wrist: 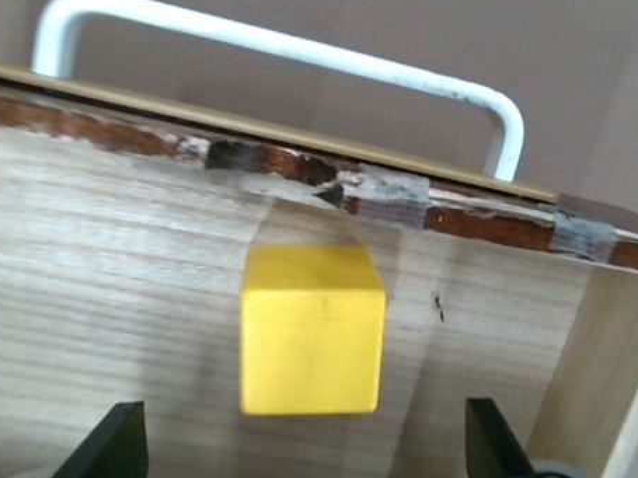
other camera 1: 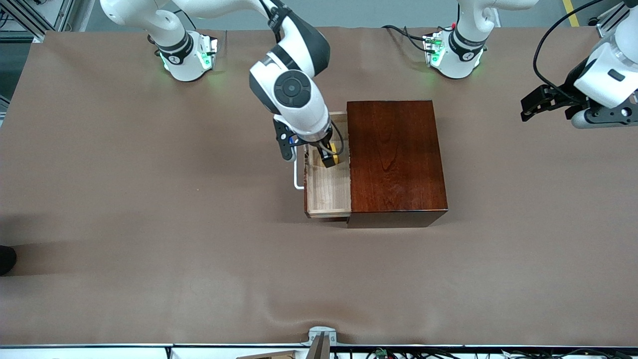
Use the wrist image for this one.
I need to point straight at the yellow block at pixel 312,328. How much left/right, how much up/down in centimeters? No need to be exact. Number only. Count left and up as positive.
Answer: (+0, +2)
